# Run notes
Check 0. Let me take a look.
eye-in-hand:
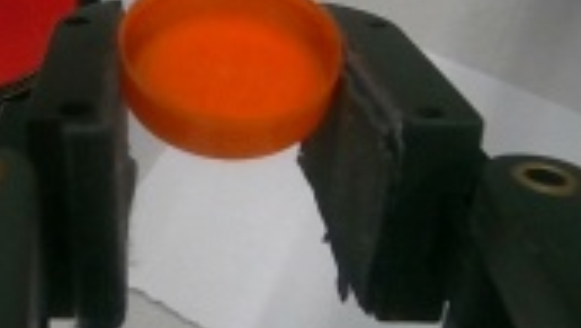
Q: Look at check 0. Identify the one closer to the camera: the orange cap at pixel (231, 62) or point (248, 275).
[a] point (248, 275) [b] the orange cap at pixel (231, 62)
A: b
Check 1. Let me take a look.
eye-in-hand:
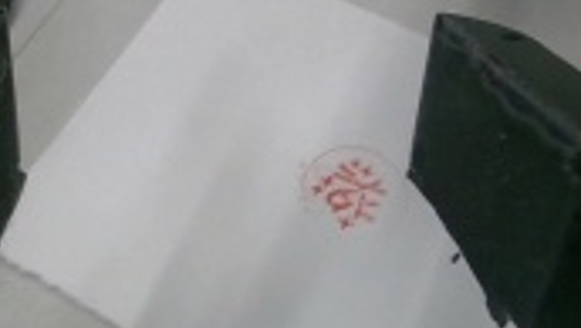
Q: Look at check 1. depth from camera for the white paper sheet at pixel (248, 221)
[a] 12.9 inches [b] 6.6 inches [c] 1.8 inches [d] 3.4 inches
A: b
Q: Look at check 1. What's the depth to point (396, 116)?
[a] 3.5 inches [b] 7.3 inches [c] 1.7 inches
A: b
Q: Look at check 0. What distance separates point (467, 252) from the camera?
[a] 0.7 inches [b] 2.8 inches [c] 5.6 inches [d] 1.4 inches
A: b
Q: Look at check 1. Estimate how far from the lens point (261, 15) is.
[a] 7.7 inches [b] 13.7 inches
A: a
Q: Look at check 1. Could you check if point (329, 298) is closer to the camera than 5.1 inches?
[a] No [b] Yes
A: a
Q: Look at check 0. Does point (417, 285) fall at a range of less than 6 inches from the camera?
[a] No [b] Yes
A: b
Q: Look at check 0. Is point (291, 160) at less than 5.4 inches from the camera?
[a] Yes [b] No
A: b
